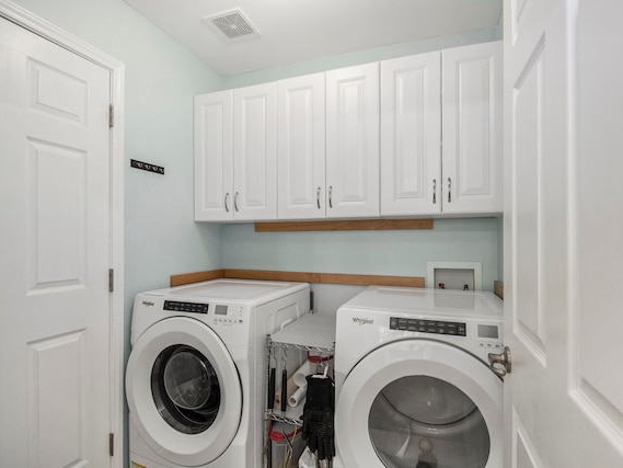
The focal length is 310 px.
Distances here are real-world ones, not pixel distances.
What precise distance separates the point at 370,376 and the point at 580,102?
42.2 inches

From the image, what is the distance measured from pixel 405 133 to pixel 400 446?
147 centimetres

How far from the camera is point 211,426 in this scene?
1.50m

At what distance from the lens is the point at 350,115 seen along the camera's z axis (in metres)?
1.78

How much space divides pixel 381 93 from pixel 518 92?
101 cm

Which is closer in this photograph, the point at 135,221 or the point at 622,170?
the point at 622,170

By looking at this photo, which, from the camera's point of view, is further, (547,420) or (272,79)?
(272,79)

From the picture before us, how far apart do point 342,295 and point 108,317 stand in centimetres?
135

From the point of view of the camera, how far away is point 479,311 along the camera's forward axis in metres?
1.25

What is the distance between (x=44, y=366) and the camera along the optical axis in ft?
4.54

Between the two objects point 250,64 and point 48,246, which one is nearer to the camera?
point 48,246

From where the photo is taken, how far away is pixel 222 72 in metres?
2.46

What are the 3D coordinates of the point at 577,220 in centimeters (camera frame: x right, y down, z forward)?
(43, -2, 49)

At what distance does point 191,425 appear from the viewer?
5.33 ft

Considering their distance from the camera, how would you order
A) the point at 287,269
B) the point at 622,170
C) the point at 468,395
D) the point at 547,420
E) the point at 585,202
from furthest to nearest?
the point at 287,269 > the point at 468,395 > the point at 547,420 > the point at 585,202 > the point at 622,170

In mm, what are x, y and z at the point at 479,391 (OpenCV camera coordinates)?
(592, 555, 1087)

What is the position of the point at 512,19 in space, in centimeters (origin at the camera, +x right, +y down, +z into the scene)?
(55, -59, 84)

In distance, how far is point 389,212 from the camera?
171 cm

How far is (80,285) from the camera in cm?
153

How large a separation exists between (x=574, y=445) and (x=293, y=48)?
7.63ft

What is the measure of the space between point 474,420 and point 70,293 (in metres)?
1.80

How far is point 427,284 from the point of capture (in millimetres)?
1956

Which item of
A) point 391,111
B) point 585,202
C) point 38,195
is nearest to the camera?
point 585,202
